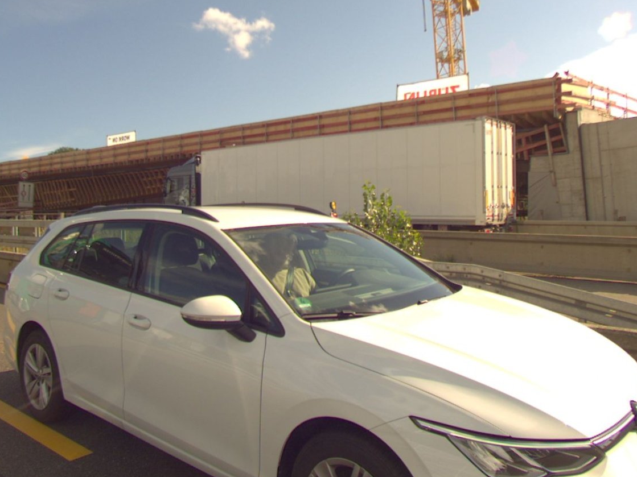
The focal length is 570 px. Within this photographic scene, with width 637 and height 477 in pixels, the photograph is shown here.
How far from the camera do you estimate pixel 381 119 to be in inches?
1038

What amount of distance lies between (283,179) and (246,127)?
10.0 m

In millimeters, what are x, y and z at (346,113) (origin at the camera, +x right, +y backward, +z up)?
(1383, -27666, 5980)

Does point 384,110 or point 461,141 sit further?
point 384,110

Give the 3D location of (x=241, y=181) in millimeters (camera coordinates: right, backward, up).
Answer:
(-3357, -24345, 2397)

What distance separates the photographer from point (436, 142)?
1854 cm

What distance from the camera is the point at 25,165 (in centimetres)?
4699

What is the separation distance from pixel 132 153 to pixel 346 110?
17.5 m

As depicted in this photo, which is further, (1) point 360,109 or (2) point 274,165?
(1) point 360,109

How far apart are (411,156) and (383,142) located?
1.21 metres

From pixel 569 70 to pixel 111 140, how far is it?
29.8 meters

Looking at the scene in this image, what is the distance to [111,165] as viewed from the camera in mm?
39467

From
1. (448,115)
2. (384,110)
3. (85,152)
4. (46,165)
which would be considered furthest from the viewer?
(46,165)

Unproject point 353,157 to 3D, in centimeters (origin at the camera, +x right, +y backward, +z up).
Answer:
(126, -2066, 289)

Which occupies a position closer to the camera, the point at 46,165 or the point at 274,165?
the point at 274,165

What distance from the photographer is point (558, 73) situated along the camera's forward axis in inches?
867

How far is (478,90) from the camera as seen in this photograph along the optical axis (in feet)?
78.0

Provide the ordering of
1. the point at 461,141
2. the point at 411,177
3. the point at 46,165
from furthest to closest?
1. the point at 46,165
2. the point at 411,177
3. the point at 461,141

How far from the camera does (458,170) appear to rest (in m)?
18.2

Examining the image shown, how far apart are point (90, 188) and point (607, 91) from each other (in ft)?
133

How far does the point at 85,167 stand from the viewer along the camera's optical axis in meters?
41.4

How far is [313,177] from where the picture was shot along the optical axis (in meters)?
21.8

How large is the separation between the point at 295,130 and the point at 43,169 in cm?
2654
